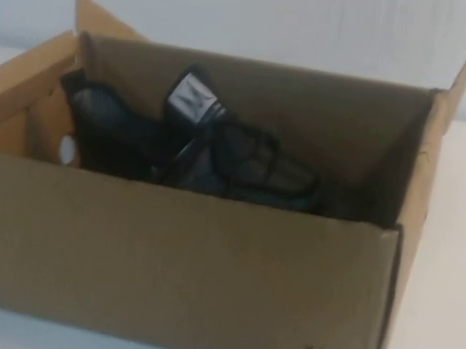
If you measured from the camera, would the box @ x=284, y=293 or the white tongue tag @ x=192, y=97 be closer? Tell me briefly.
The nearer one is the box.
The white tongue tag @ x=192, y=97: how wide in centimeters? Tell me briefly.
Roughly 3.4 cm.
how far between the box @ x=284, y=293 and the white tongue tag @ x=192, y=97
(in centimeters) Tell me briefly.
The distance is about 18.7 cm.
